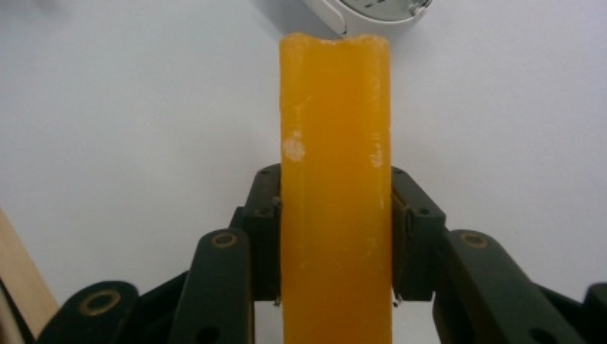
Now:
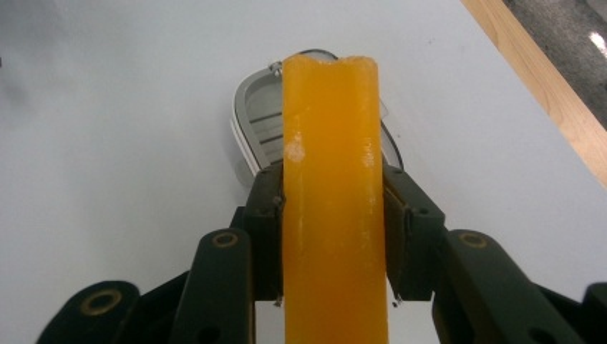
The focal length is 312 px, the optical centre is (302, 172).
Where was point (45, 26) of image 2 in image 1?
out of view
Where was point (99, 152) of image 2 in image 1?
[139, 36]
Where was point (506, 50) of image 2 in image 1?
out of view
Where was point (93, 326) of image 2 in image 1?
on the gripper
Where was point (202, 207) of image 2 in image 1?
[251, 60]
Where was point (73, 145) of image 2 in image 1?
[112, 35]
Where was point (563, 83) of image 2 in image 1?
out of view
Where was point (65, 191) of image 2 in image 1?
[116, 74]
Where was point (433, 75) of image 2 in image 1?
out of view
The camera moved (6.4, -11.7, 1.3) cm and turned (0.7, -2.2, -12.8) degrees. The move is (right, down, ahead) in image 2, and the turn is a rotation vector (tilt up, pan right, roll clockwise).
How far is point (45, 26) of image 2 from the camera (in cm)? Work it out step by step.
Same point in image 1: out of view, so can't triangulate
Depth by eye ≈ 26.8 cm
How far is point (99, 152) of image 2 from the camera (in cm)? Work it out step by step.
Same point in image 1: (139, 36)
Lens distortion: small
Without the rotation = (139, 36) rotated by (-0.7, 2.2, 12.8) degrees = (187, 12)
Parallax in y = 12 - 152 = -140 px
Pixels from centre = 12 - 172 = -160 px
Depth = (focal length × move down - pixels from centre × move ahead) / parallax = (312 × (-11.7) - (-160) × 1.3) / (-140) = (-3650.4 - (-208)) / (-140) = -3442.4 / (-140) = 24.6 cm
